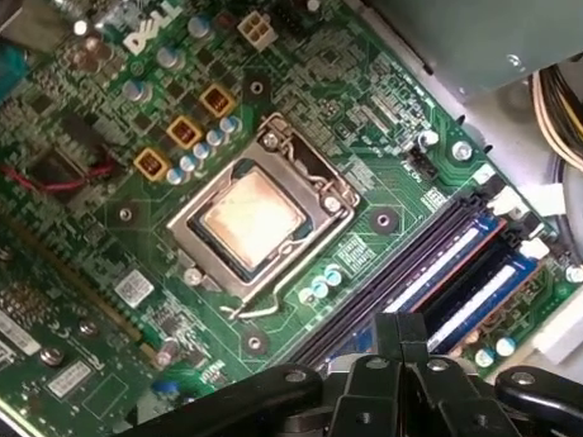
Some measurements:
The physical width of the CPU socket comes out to 0.067 meters.
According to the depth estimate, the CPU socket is 0.202 meters from the camera.
